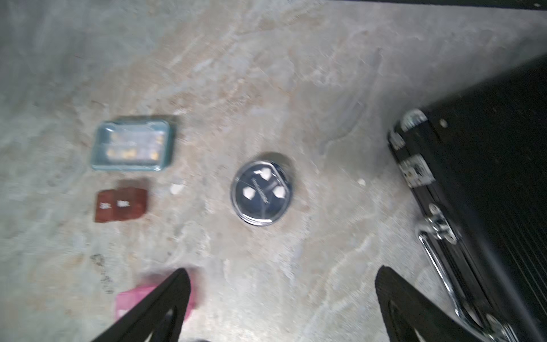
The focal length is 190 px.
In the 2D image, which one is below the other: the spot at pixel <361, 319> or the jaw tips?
the spot at pixel <361, 319>
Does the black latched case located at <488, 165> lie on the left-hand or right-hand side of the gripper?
right
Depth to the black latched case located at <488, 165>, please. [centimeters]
16.9
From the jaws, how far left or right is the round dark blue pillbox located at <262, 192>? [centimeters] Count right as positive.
-2.0
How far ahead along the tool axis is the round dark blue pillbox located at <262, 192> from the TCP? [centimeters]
14.7
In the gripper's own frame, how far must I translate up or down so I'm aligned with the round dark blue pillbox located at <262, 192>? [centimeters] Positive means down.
4.8
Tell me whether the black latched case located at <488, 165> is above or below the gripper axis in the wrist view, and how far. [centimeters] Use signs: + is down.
-1.5
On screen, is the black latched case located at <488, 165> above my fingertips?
yes
